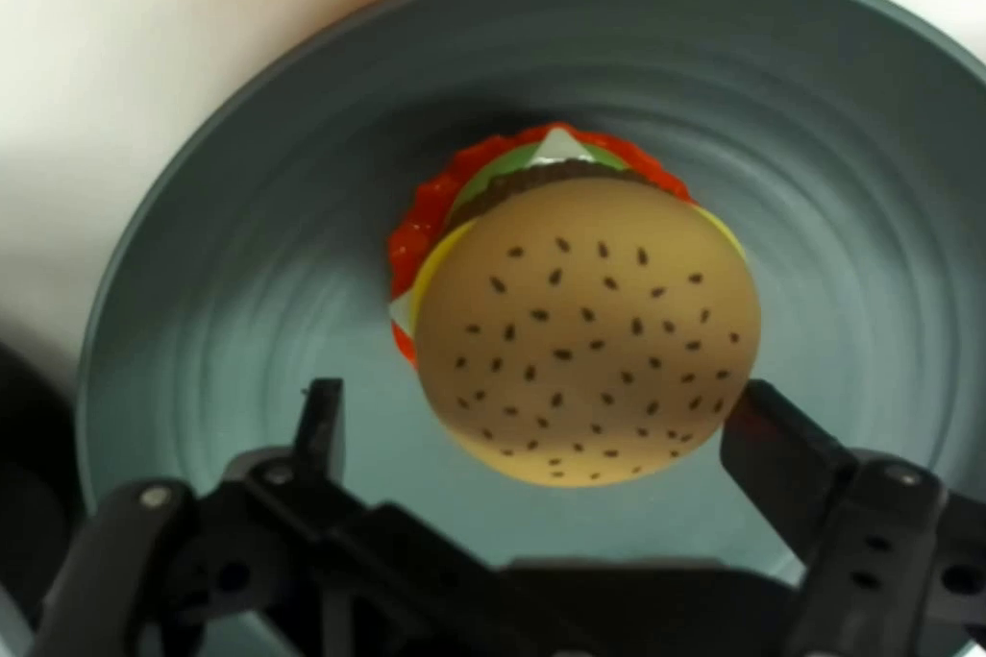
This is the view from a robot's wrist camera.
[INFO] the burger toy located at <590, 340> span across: 6.3 centimetres
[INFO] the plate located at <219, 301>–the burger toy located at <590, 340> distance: 10.0 centimetres
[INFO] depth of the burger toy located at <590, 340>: 12.6 centimetres
